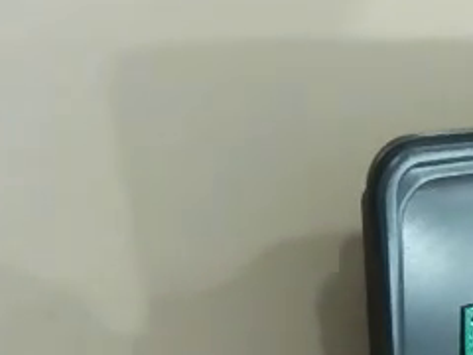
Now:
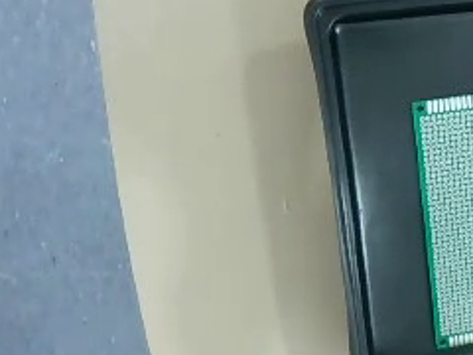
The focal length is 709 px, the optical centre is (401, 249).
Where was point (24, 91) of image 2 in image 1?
out of view
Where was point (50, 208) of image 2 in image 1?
out of view
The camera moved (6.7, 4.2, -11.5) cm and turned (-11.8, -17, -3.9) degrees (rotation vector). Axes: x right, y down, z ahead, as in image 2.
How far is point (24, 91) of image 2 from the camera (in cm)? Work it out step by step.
Match in image 1: out of view, so can't triangulate
Depth ~ 104.1 cm
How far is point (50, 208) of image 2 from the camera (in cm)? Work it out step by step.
Match in image 1: out of view, so can't triangulate
Depth ~ 111.9 cm
